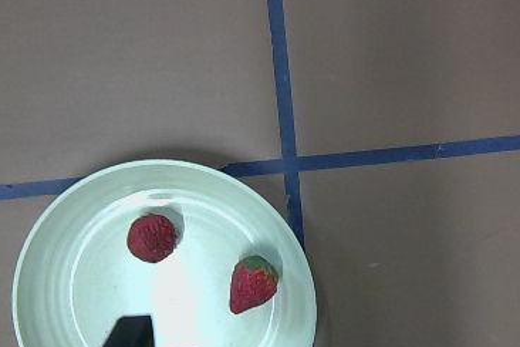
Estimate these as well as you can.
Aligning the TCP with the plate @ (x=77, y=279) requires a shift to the left.
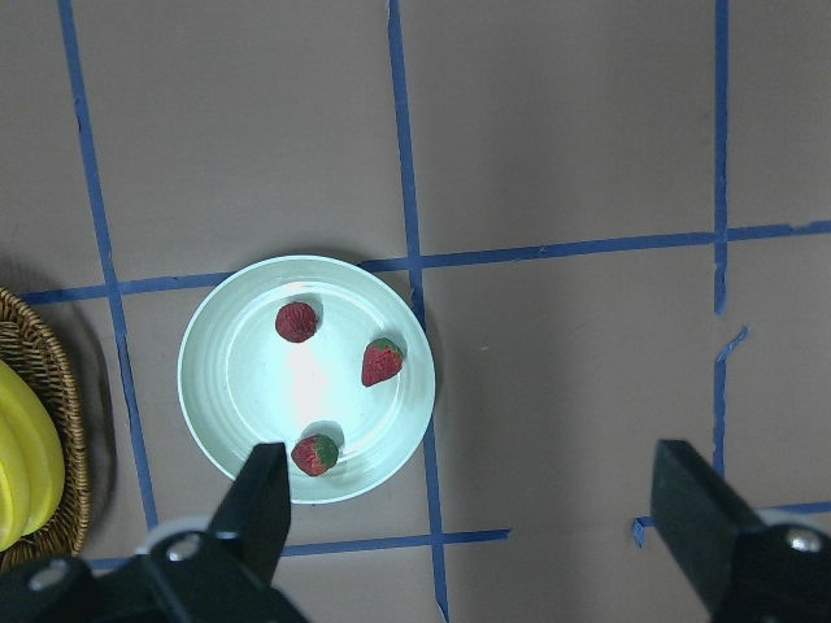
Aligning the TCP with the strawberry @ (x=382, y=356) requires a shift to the left.
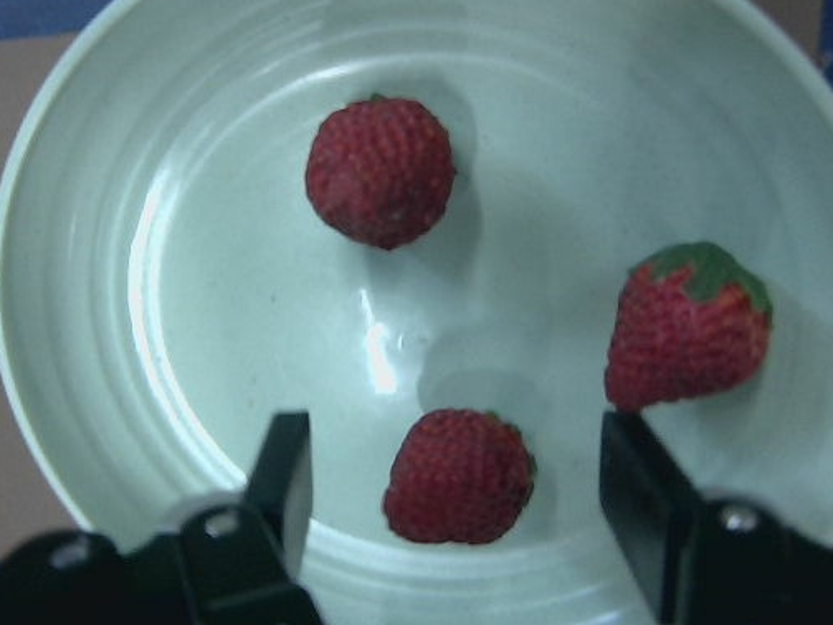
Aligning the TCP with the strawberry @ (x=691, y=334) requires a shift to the right.
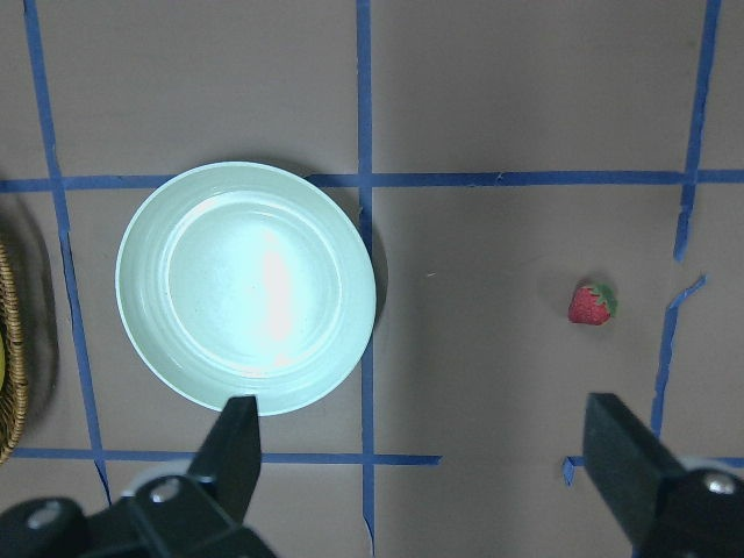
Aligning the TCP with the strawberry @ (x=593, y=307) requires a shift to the right.
